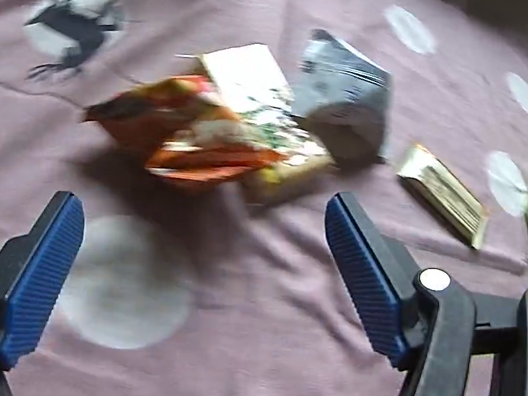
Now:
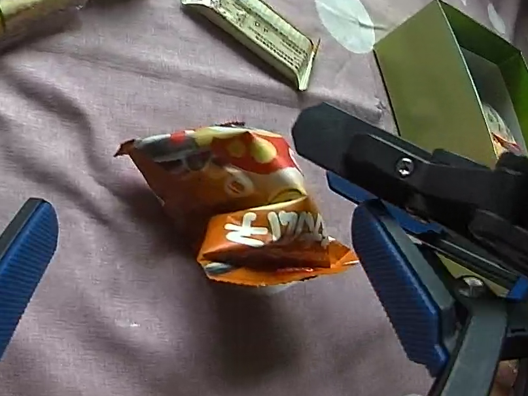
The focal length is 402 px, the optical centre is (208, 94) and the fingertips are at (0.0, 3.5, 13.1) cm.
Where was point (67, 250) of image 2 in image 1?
[312, 358]
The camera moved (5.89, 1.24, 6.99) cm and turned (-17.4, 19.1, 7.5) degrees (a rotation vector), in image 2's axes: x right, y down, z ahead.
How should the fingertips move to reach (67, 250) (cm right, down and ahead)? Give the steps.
Match in image 1: (312, 358)
Lens distortion: too large to triangulate
Depth ≈ 14.5 cm
Right of the camera ≈ -5.6 cm
Down from the camera ≈ 6.2 cm
Offset = (right, down, depth) − fingertips = (-5.6, 6.2, 14.5) − (0.0, 3.5, 13.1) = (-5.6, 2.7, 1.4) cm
Would the fingertips close on that exact spot? no
